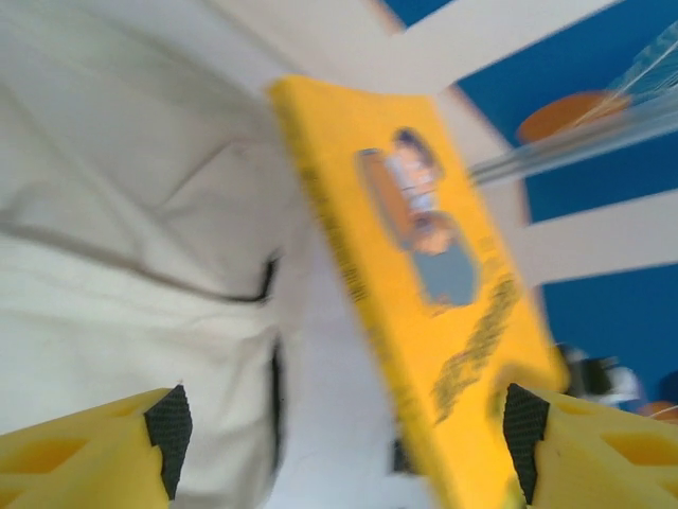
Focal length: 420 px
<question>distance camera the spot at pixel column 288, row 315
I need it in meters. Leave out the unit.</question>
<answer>0.388</answer>
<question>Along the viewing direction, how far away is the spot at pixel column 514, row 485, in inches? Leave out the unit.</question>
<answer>7.7</answer>
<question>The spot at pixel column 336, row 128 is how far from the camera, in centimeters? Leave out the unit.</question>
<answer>18.5</answer>
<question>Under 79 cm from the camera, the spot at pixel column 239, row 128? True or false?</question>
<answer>true</answer>
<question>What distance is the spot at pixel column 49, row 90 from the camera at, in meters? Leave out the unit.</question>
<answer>0.270</answer>
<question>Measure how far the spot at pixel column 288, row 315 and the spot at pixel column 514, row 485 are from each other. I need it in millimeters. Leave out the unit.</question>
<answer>238</answer>
